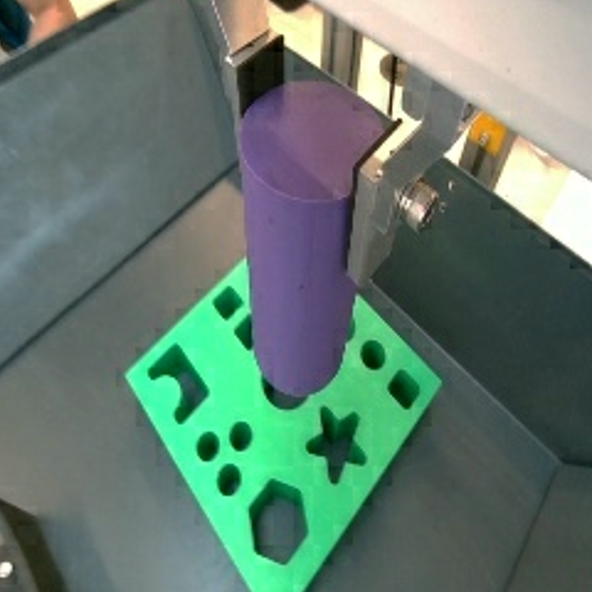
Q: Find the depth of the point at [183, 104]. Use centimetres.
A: 55.6 centimetres.
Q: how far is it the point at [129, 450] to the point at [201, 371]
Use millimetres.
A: 105 millimetres.
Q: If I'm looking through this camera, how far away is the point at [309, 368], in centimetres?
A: 17.1 centimetres.
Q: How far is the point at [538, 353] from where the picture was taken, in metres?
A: 0.375 metres.
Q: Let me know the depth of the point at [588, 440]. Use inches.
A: 14.6 inches.
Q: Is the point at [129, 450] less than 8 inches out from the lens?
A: No.
